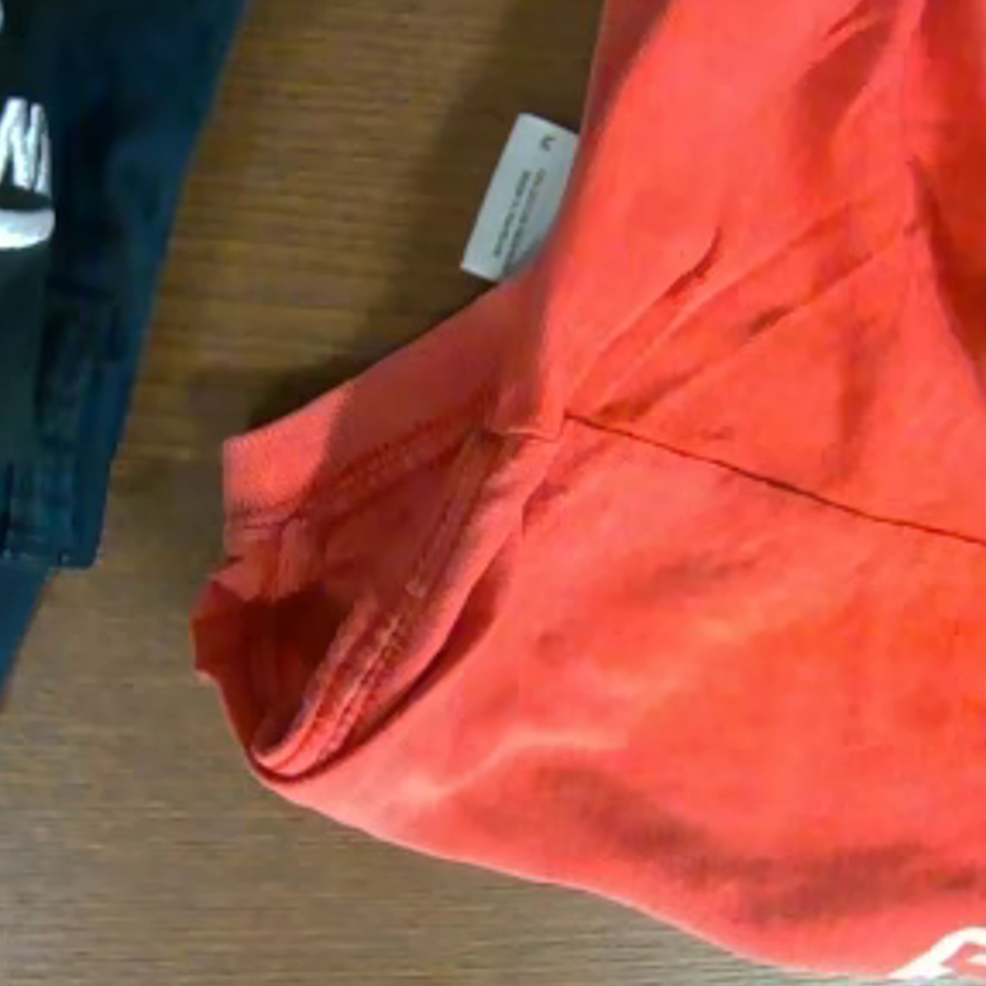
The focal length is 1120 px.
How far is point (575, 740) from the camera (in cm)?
23.7
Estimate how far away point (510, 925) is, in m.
0.253
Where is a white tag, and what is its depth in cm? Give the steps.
Pixel: (523, 204)
Opposite edges: (493, 278), (551, 124)
Apparent span = sqrt((551 - 493)**2 + (278 - 124)**2) = 165 px
Actual span ~ 3.3 cm
Distance from the camera = focal length * actual span / apparent span = 1120 * 3.3 / 165 = 22.4 cm
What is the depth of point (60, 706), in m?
0.234
